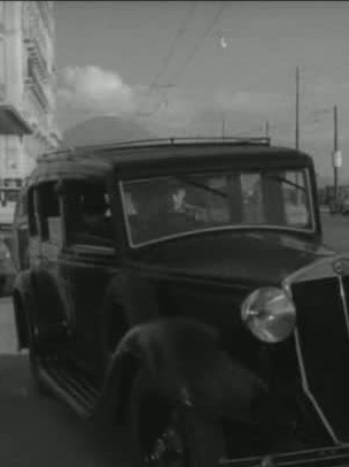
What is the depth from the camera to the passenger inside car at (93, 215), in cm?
525.4
